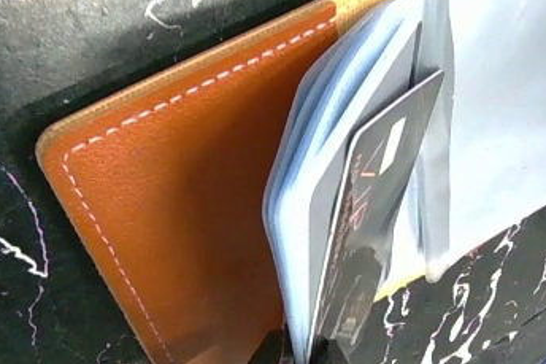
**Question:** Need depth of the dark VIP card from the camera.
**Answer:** 5 inches

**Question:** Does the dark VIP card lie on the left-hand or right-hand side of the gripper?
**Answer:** Right

